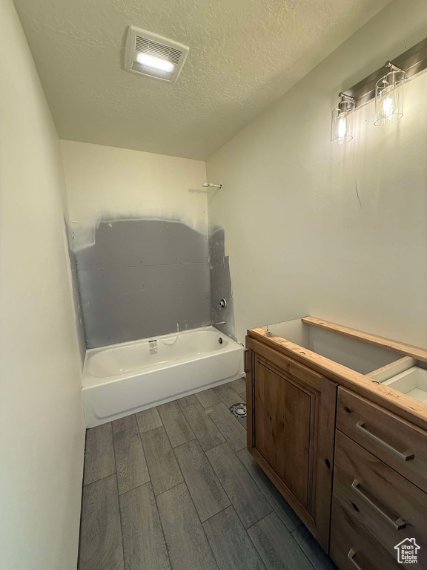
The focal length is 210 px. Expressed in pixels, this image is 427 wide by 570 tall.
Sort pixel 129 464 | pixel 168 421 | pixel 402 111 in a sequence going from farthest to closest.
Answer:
pixel 168 421 → pixel 129 464 → pixel 402 111

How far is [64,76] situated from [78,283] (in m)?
1.70

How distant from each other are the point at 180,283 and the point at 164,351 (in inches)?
34.6

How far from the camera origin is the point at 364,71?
112 centimetres

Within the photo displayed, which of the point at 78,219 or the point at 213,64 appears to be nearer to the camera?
the point at 213,64

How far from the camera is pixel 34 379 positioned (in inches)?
29.0

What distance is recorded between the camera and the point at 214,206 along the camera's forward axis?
2.71 m

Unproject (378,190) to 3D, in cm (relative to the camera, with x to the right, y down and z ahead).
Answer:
(86, -49, 112)

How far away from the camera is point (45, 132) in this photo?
1.41m

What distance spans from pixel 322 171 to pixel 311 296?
83 cm

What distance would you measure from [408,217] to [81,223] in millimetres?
2688

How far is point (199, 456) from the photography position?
57.7 inches

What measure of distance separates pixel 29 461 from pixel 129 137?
8.25ft

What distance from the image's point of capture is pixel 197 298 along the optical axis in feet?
9.75

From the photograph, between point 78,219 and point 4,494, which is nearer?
point 4,494

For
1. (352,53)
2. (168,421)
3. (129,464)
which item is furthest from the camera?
(168,421)

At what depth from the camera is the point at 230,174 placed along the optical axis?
7.63ft

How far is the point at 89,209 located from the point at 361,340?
268 centimetres

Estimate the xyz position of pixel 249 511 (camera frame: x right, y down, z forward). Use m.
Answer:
(0.19, 1.21, 1.14)

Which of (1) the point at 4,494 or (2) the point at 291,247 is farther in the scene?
(2) the point at 291,247

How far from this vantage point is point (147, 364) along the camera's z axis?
260cm

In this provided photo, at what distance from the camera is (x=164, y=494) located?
1239mm

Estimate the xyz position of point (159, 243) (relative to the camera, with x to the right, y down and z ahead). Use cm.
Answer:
(-68, -52, 267)
